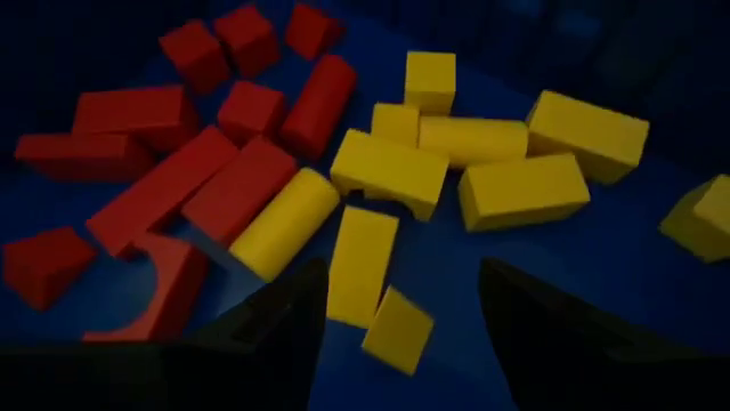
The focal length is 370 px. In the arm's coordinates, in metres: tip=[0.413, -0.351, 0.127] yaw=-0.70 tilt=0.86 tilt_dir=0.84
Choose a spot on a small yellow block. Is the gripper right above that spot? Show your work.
Small yellow block: at (396, 337)
Where the gripper would land: (383, 326)
Error right in the image ≈ 0.007 m
Error up in the image ≈ -0.004 m
Image right, in the arm's axes = (cos(yaw), sin(yaw)) = (cos(-0.70), sin(-0.70)) = (0.765, -0.644)
Image up, in the arm's axes = (-sin(yaw), cos(yaw)) = (0.644, 0.765)
Move = error right × image right + error up × image up = 0.007 × (0.765, -0.644) + (-0.004) × (0.644, 0.765) = (0.003, -0.008) m
Target = tip + move = (0.413, -0.351) + (0.003, -0.008) = (0.416, -0.359) m
Length of the move = √(0.003² + (-0.008)²) = 0.009 m
Lined up (within 0.02 m)? 0.009 < 0.02, so yes
